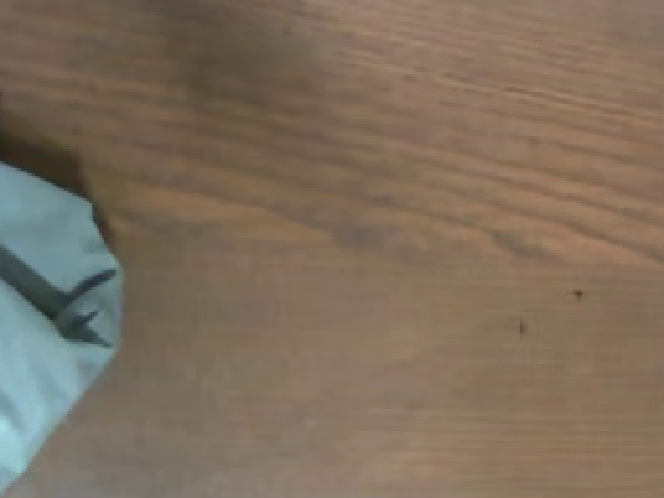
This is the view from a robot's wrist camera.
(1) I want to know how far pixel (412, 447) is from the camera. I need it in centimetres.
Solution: Its depth is about 36.3 cm.
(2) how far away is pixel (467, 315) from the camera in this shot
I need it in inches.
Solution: The camera is 15.2 in from pixel (467, 315).
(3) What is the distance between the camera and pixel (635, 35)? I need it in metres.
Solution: Close to 0.454 m.
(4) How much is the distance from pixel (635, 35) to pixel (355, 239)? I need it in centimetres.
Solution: Roughly 21.1 cm.
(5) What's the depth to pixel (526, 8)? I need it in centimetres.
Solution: Somewhere near 43.8 cm.
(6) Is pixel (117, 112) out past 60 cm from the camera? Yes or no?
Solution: no
